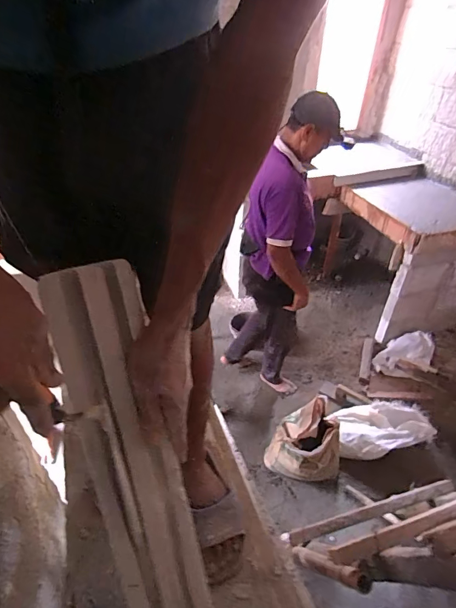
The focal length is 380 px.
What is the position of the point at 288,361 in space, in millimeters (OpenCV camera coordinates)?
(422, 404, 2726)

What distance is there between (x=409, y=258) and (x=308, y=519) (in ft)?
5.387

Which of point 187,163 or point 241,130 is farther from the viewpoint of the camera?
point 187,163

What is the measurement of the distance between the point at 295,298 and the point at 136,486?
1.476m

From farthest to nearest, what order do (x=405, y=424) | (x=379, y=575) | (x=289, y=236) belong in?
(x=405, y=424) > (x=289, y=236) > (x=379, y=575)

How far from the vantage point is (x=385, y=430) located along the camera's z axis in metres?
2.127

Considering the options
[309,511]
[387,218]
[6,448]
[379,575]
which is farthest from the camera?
[387,218]

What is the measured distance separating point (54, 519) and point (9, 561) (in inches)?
23.80

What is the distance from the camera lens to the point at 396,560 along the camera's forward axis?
0.865 metres

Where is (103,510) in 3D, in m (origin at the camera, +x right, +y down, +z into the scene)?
(-0.141, 0.232, 0.414)

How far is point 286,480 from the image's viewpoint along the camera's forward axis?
6.648ft

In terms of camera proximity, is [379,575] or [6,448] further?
[6,448]

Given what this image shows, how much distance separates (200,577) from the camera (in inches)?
18.53

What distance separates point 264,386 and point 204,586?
2.026 m

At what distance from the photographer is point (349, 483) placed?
2.025 metres

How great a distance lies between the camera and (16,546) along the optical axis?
107.2 cm

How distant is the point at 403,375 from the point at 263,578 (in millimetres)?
2248

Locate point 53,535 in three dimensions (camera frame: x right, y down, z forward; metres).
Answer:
(-0.732, 0.970, 1.523)

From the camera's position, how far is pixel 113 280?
1.304 ft

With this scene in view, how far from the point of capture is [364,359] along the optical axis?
9.159 ft

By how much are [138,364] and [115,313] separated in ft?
0.196

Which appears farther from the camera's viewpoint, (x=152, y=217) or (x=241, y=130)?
(x=152, y=217)

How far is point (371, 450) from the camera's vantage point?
6.728ft
